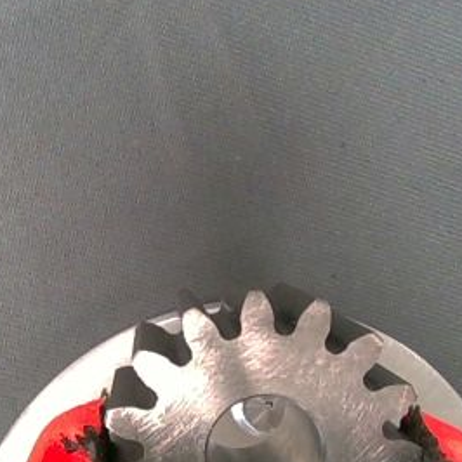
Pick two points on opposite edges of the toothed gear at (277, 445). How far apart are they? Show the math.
True size ≈ 3.4 cm
Edges: (138, 458), (396, 434)
Apparent size = √((396 - 138)² + (458 - 434)²) = 259 px
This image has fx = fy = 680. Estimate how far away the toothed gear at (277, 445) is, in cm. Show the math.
Distance = focal length · true size / apparent size = 680 · 3.4 / 259 = 8.9 cm
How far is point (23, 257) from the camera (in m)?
0.16
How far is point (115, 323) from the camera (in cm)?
16.4
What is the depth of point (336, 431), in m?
0.09
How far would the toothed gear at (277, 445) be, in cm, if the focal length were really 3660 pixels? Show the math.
Distance = focal length · true size / apparent size = 3660 · 3.4 / 259 = 48.0 cm
